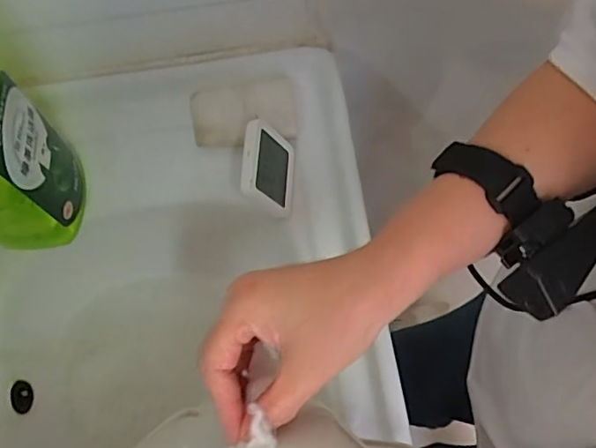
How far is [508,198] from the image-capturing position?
290 millimetres

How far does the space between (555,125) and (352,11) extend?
0.295 metres

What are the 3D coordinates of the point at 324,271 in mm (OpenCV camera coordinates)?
(14, 25, 284)

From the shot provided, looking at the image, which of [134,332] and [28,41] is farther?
[134,332]

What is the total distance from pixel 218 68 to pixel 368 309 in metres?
0.372

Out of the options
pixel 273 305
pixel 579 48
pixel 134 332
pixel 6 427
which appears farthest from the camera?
pixel 134 332

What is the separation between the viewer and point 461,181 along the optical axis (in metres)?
0.293

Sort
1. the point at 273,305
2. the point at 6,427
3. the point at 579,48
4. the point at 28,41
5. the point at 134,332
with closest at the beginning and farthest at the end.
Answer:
the point at 273,305, the point at 579,48, the point at 6,427, the point at 28,41, the point at 134,332

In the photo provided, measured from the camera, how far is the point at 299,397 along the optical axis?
0.274 m

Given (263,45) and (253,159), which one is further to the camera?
(263,45)

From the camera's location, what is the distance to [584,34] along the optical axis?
30.3 centimetres

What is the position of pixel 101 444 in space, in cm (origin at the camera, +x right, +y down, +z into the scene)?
(-19.8, 22.2, 54.8)

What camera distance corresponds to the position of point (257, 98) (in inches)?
21.93

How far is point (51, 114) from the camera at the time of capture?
1.773 feet

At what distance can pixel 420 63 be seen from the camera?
615mm

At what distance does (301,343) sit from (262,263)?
32.3cm

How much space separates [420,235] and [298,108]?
0.292 m

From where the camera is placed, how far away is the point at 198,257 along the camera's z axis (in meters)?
0.589

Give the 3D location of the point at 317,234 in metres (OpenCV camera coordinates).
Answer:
(0.020, 0.010, 0.536)

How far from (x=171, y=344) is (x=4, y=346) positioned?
0.162 m

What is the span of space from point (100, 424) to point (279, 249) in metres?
0.256

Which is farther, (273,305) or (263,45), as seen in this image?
(263,45)

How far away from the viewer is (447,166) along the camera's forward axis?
30.3 cm
